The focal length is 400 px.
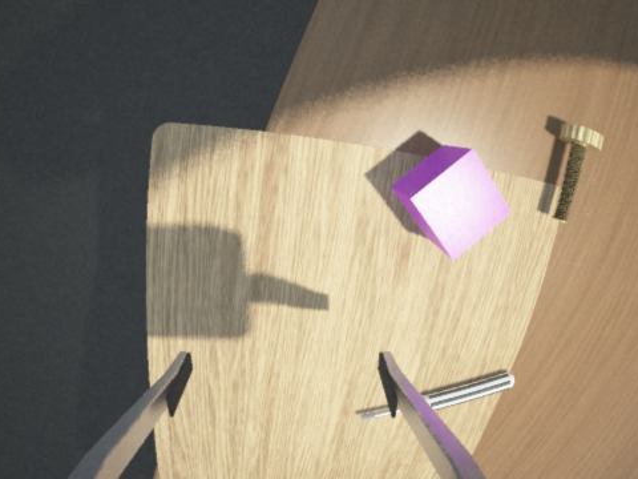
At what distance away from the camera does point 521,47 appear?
0.20m

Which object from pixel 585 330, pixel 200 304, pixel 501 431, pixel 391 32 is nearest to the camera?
pixel 391 32

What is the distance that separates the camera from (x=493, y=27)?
7.66 inches

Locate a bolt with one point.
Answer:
[574, 162]

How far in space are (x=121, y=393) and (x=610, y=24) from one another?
1.40 m

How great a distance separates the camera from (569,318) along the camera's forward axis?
0.829 feet

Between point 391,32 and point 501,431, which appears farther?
point 501,431

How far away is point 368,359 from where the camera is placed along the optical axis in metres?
0.25

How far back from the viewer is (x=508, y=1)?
19.0 cm

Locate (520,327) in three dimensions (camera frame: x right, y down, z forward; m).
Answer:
(0.142, 0.062, 0.249)

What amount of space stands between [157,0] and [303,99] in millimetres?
895

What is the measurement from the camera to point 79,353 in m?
1.05

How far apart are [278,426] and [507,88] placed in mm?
267

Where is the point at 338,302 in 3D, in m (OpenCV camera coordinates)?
(0.012, 0.038, 0.233)

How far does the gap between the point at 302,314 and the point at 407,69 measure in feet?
0.50

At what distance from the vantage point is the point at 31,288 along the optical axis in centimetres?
98.6

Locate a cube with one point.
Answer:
[452,198]

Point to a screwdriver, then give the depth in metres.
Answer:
(459, 394), 0.248 metres

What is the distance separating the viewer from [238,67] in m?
0.88

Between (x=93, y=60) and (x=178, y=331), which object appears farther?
(x=93, y=60)
